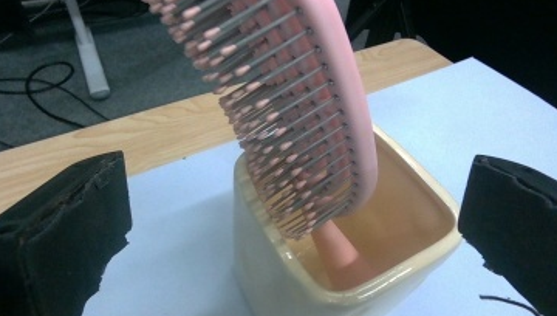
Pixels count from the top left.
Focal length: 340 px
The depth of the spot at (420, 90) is 393mm.
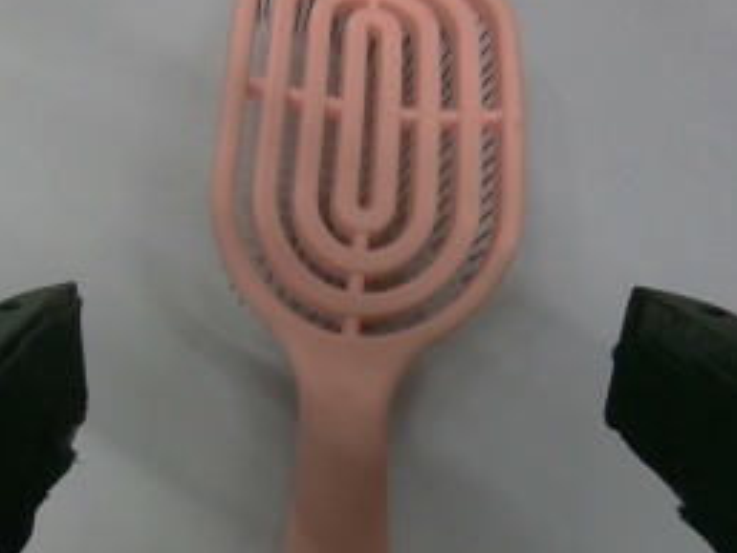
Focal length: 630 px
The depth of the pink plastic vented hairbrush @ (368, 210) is 149mm.
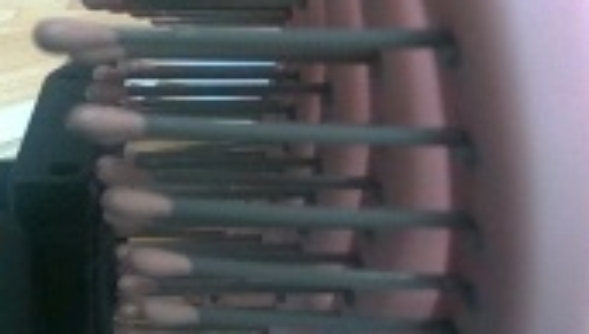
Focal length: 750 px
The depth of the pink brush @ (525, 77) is 51mm.
